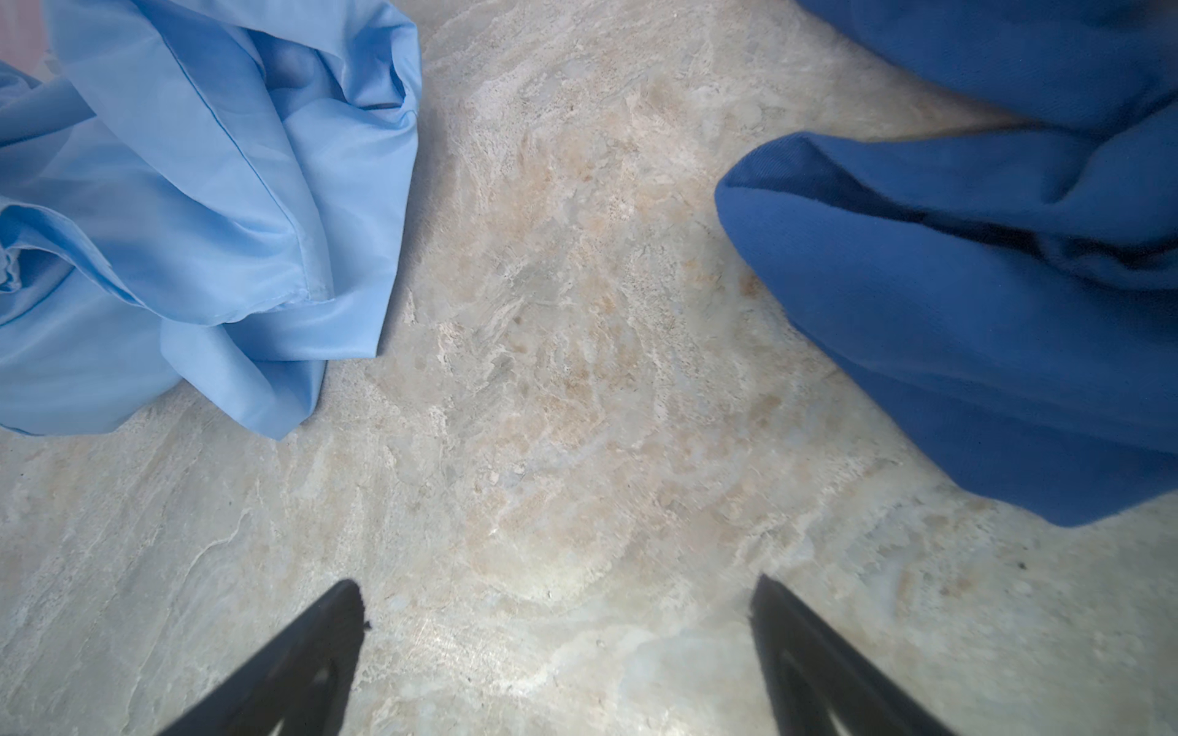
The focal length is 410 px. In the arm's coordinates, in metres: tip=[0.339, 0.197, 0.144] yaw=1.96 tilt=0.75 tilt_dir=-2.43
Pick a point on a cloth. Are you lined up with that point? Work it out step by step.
Cloth: at (206, 164)
Spot straight below the gripper: (631, 529)
Error right in the picture ≈ -0.184 m
Error up in the picture ≈ 0.166 m
Picture right, in the arm's axes = (cos(yaw), sin(yaw)) = (cos(1.96), sin(1.96)) = (-0.379, 0.925)
Picture up, in the arm's axes = (-sin(yaw), cos(yaw)) = (-0.925, -0.379)
Move = error right * picture right + error up * picture up = -0.184 * (-0.379, 0.925) + 0.166 * (-0.925, -0.379) = (-0.084, -0.233) m
Goal = tip + move = (0.339, 0.197) + (-0.084, -0.233) = (0.255, -0.036) m
Distance to move = sqrt((-0.084)^2 + (-0.233)^2) = 0.248 m
Lined up (within 0.02 m)? 0.248 >= 0.02, so no
